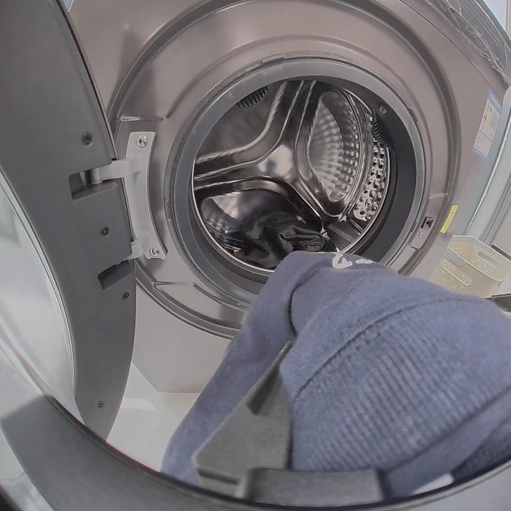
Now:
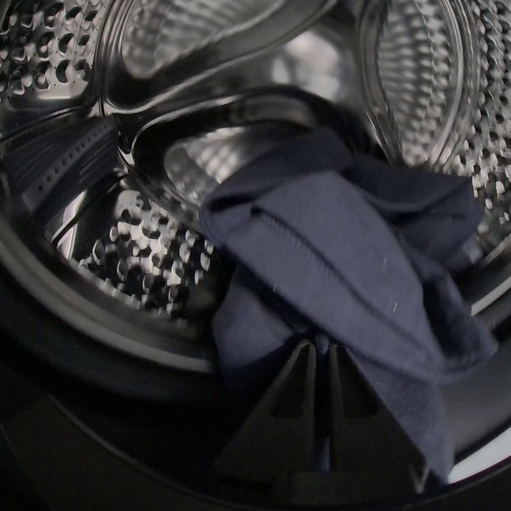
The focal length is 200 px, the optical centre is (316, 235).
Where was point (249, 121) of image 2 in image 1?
[244, 190]
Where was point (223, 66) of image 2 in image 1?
[233, 166]
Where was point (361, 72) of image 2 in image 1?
[293, 165]
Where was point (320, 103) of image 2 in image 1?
[276, 181]
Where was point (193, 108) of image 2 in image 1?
[217, 183]
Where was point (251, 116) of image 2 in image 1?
[245, 188]
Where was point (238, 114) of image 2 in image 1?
[239, 187]
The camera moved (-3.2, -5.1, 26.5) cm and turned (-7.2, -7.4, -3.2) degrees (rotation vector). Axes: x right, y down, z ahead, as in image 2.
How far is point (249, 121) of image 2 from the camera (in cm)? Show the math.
Same point in image 1: (244, 190)
Lens distortion: too large to triangulate
Estimated depth ~ 18.9 cm
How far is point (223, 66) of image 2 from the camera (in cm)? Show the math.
Same point in image 1: (233, 166)
Lens distortion: too large to triangulate
Estimated depth ~ 14.7 cm
